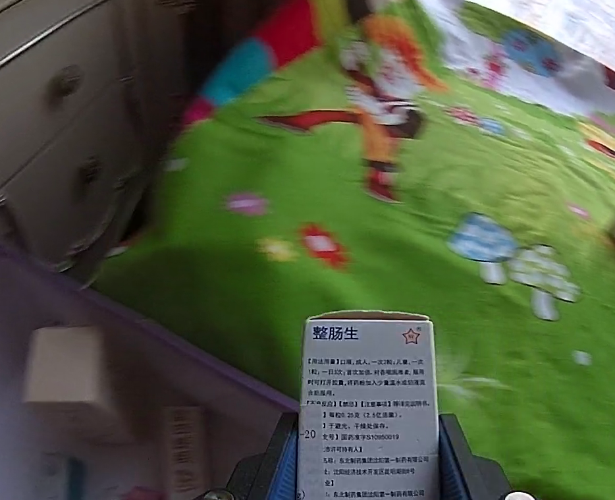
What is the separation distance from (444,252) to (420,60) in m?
0.294

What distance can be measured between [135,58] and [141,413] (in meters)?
0.387

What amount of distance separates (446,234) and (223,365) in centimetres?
16.9

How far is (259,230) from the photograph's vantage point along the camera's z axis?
220mm

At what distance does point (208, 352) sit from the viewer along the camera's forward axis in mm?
201

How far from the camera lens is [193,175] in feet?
0.787

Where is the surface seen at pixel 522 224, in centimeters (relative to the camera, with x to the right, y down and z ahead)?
(16.4, -2.4, 28.2)

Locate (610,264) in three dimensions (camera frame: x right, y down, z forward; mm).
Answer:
(247, 2, 267)

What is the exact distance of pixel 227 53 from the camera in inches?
19.45

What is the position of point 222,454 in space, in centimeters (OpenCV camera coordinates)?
(-6.4, 14.1, 25.8)

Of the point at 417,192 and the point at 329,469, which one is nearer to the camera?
the point at 329,469

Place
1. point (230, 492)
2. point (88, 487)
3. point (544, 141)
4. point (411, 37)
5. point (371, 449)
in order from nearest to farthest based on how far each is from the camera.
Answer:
point (230, 492)
point (371, 449)
point (88, 487)
point (544, 141)
point (411, 37)

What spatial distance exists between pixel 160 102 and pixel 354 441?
51.0 centimetres

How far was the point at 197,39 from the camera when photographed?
0.473m

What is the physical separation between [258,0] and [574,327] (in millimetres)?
483

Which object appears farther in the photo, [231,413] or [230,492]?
[231,413]

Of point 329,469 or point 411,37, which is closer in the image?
point 329,469

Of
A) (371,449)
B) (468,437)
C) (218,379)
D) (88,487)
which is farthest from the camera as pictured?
(88,487)

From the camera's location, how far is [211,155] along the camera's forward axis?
9.90 inches

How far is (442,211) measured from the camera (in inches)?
11.09

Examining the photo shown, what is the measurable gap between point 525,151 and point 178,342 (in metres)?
0.354

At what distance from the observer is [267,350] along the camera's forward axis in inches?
7.65

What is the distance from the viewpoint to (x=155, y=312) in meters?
0.213
